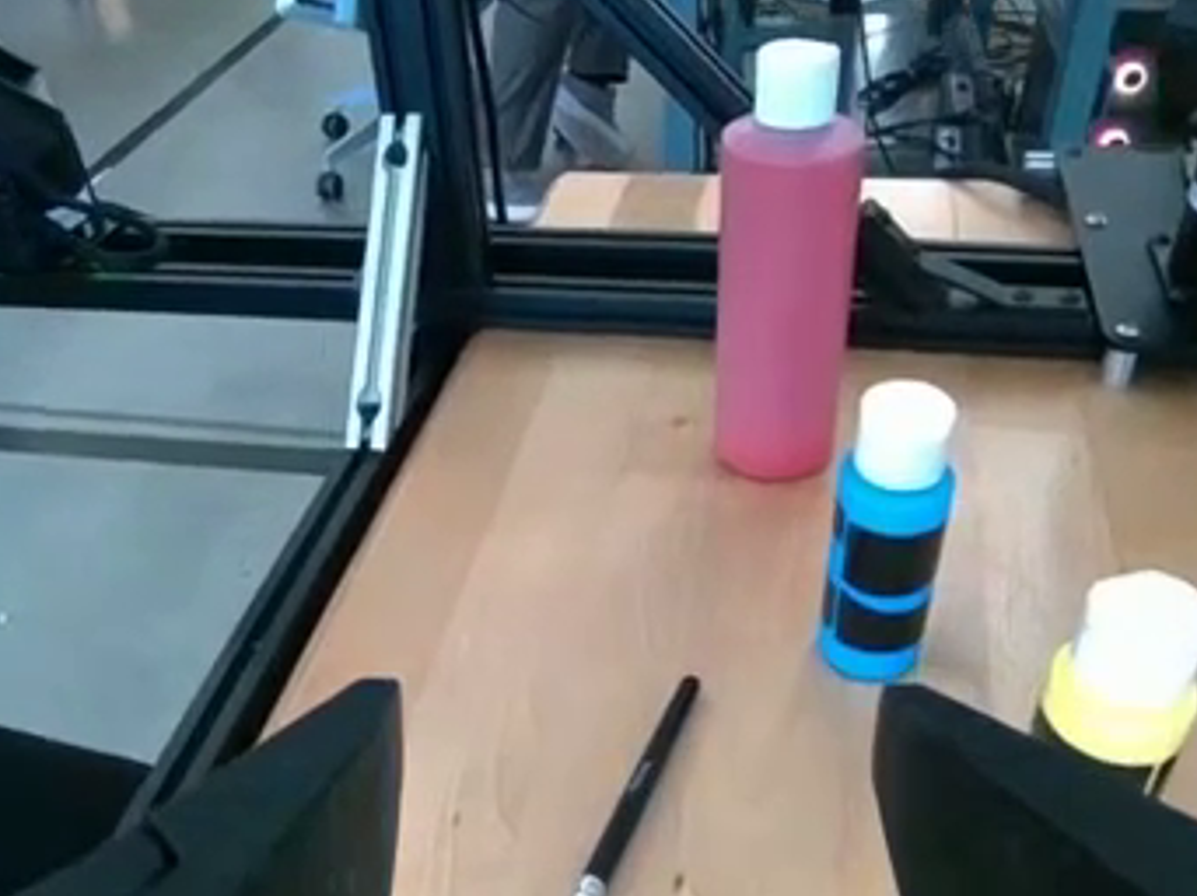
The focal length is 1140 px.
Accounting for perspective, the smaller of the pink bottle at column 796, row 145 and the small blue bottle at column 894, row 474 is the small blue bottle.
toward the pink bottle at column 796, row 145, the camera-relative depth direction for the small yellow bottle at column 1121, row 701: farther
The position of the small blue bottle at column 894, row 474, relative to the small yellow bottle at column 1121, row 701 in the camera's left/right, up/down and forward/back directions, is 0.033 m to the left, 0.056 m up and 0.065 m forward.
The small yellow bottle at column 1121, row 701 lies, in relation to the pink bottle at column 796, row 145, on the right side of it in the image.
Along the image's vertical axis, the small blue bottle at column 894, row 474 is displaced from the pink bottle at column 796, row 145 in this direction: down.
